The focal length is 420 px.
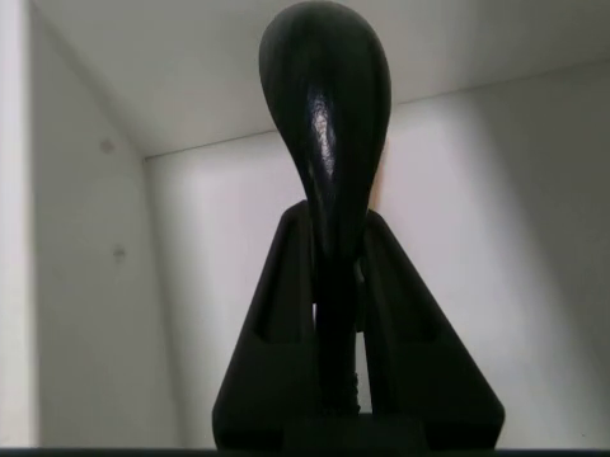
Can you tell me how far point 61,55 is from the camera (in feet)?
0.62

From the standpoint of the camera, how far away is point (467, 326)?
234 mm

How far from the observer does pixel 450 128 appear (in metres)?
0.27

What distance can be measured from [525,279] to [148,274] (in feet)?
0.69

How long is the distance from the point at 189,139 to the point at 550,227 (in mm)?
224

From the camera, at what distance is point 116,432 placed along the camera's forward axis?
0.17 metres

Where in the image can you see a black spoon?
(324, 114)

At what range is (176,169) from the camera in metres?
0.27

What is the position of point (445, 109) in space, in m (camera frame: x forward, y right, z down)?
(0.268, 0.090, -0.077)

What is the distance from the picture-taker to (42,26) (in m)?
0.17

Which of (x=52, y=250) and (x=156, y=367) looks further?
(x=156, y=367)

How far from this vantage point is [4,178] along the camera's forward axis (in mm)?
148

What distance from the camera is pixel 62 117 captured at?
0.594ft

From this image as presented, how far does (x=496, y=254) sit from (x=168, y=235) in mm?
195

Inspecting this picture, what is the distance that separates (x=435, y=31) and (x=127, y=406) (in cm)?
24.6

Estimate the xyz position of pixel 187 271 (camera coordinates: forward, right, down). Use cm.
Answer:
(24.6, -7.0, 2.5)

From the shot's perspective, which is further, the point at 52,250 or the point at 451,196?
the point at 451,196
